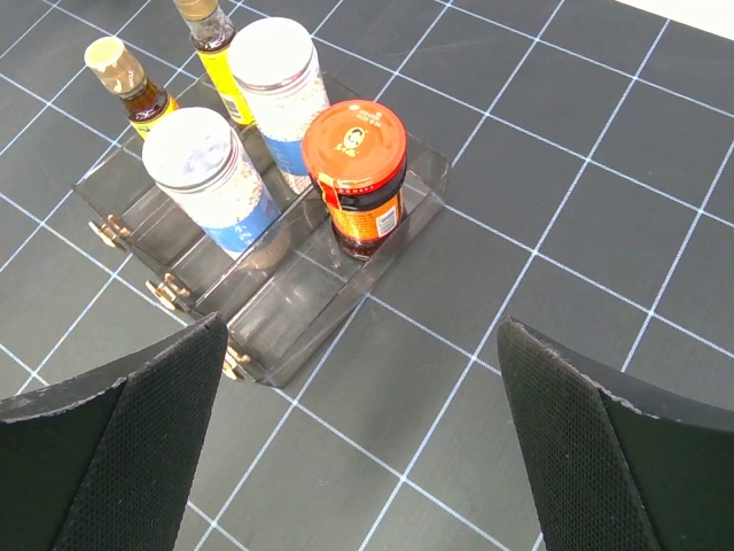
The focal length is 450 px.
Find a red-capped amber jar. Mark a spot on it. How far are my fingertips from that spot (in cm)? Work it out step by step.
Where the fingertips would meet: at (360, 329), depth ≈ 14.9 cm
Red-capped amber jar: at (356, 142), depth ≈ 27.9 cm
Ahead = object depth − fingertip depth = 27.9 − 14.9 = 13.0 cm
Right of the fingertips ≈ -0.5 cm
Down from the fingertips ≈ -10.0 cm
Straight-line distance = √(ahead² + right² + down²) = √(13.0² + (-0.5)² + (-10.0)²) = 16.4 cm
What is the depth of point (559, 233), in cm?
39.2
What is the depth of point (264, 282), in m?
0.397
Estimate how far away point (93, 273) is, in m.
0.420
